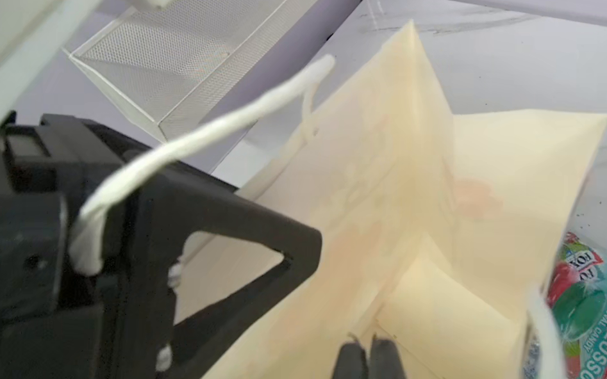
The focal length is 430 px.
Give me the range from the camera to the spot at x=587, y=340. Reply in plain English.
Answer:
It's about 33.7 cm away.
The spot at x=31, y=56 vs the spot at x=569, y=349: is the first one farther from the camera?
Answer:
No.
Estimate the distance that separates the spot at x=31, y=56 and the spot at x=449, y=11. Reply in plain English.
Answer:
Close to 66.3 cm.
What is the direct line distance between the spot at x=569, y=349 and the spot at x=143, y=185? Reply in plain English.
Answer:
Close to 36.6 cm.
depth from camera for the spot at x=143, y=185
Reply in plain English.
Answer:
Approximately 10.4 cm.
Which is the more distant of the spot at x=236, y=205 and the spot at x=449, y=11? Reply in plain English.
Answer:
The spot at x=449, y=11.
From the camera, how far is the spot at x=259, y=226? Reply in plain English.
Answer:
About 13.7 cm.
